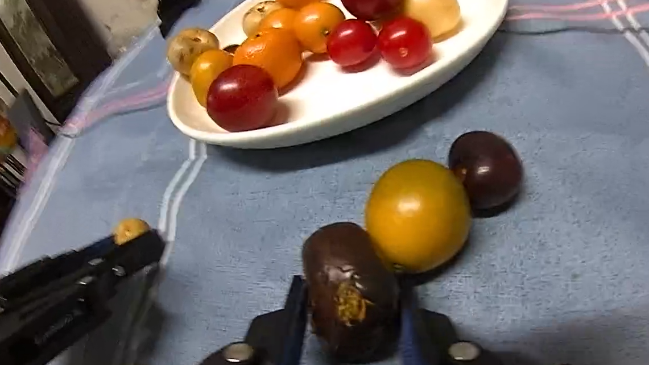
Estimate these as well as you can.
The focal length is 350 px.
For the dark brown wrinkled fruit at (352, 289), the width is 2.7 centimeters.
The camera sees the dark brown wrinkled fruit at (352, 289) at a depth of 9.8 centimeters.
